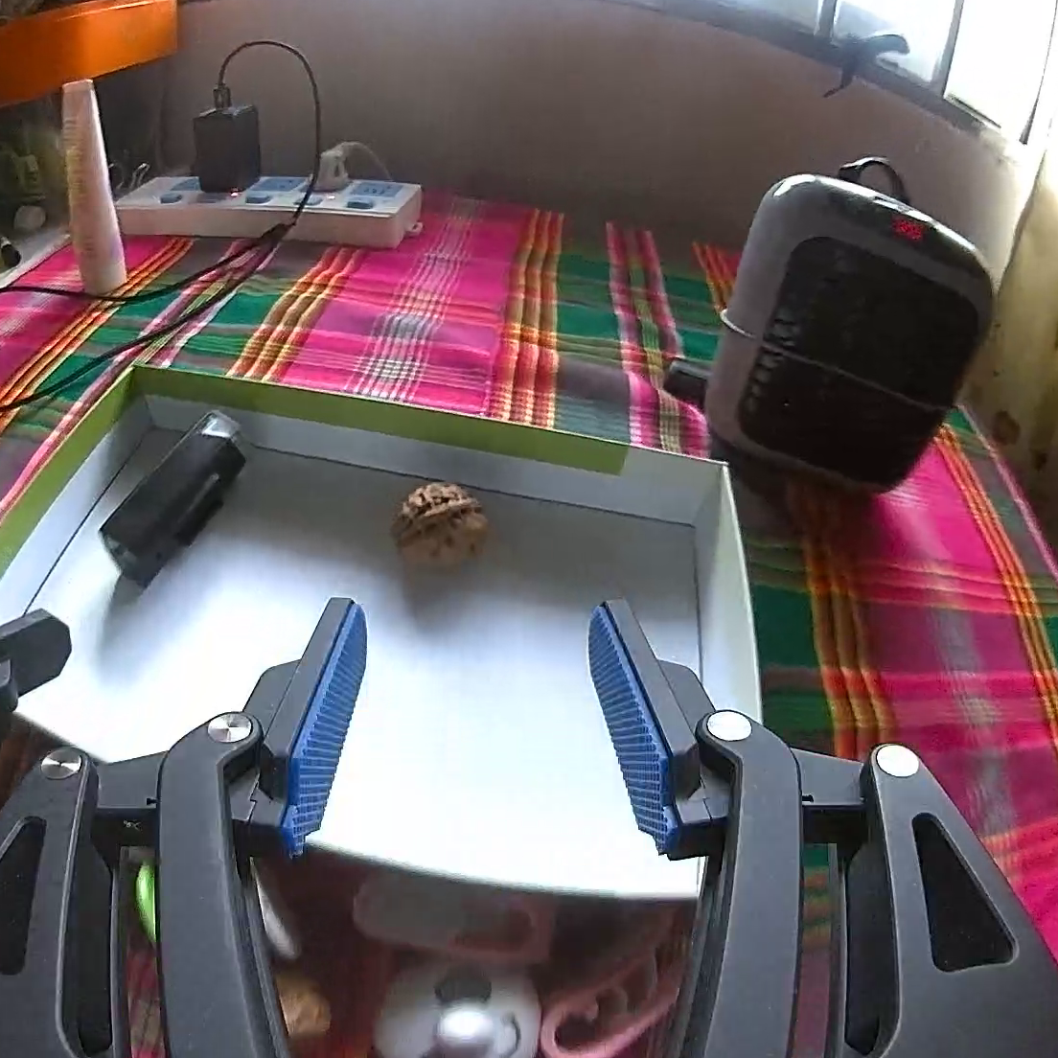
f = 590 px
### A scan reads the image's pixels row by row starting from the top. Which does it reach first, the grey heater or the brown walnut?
the grey heater

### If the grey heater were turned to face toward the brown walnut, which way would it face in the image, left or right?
left

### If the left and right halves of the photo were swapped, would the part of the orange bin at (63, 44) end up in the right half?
yes

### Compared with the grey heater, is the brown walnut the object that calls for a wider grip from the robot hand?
no

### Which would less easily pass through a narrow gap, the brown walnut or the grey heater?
the grey heater

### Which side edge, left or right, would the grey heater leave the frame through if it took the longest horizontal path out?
left

